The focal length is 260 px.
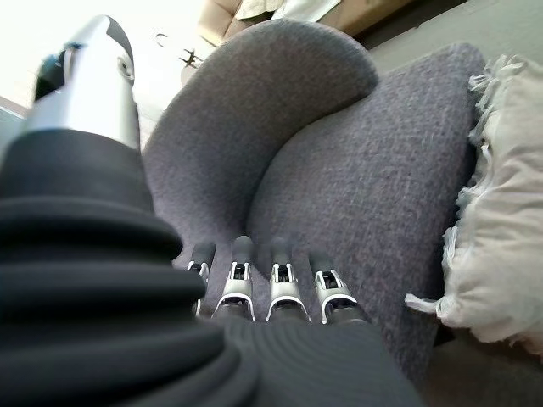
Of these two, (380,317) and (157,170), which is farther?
(157,170)

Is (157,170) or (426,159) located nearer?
(426,159)

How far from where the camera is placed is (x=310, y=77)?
0.657m

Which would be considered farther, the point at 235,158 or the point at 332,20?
the point at 332,20

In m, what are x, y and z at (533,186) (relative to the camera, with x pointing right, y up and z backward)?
(0.355, 0.003, -0.340)

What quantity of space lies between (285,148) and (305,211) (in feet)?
1.050

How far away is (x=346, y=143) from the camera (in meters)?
0.579

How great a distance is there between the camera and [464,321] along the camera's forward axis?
0.337m

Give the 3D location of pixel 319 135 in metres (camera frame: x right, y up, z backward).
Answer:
(0.178, 0.139, -0.698)

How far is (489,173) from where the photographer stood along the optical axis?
1.249 feet

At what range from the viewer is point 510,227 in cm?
33.9

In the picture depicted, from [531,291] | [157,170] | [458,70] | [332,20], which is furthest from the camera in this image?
[332,20]

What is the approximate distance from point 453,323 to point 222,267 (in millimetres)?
404

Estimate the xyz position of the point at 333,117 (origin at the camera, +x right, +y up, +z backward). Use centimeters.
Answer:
(21.1, 18.1, -68.2)

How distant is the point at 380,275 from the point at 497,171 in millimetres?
213

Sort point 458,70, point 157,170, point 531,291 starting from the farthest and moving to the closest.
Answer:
1. point 157,170
2. point 458,70
3. point 531,291

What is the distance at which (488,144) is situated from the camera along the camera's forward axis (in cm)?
39.7

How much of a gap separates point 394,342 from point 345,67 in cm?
53.4

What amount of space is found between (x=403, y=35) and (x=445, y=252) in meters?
1.298

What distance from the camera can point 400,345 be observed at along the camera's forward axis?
1.230 ft

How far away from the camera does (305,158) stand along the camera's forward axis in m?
0.700

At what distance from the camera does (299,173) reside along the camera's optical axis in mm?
690

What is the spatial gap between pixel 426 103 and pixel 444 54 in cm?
10.9
